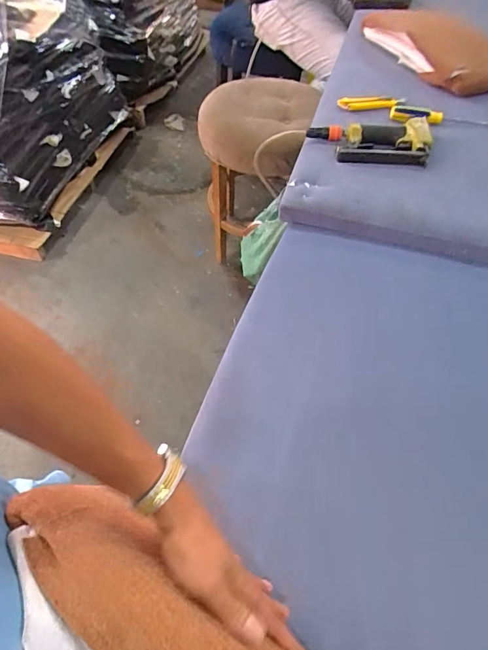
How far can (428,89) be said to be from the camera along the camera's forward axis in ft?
3.24

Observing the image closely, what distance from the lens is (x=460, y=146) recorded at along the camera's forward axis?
33.69 inches

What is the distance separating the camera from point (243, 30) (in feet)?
5.40

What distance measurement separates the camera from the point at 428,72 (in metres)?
1.02

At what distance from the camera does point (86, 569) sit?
1.018 feet

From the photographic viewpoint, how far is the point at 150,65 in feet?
7.59

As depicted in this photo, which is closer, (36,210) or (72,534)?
(72,534)

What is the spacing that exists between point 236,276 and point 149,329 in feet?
1.33

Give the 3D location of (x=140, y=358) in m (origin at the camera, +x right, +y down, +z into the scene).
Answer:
(-0.380, 0.124, 1.541)

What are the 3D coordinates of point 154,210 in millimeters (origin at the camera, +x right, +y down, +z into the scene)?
(-430, -552, 2019)

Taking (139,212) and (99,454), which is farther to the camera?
(139,212)

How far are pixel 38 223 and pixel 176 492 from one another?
167.8cm

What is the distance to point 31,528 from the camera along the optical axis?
334 mm

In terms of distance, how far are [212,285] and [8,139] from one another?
0.97 m

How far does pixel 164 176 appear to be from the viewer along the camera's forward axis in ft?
6.86

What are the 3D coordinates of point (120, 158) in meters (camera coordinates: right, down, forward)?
(-0.657, -0.888, 2.239)

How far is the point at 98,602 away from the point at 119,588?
0.61 inches

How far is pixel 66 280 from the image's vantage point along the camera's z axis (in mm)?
1725

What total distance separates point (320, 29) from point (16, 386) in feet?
5.25

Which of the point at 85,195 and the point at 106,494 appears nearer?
the point at 106,494

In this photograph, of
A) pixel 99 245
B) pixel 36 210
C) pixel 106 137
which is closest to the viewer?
pixel 36 210

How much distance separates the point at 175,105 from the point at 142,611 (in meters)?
2.63

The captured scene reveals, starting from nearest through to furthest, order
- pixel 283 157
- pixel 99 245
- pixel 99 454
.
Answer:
pixel 99 454
pixel 283 157
pixel 99 245
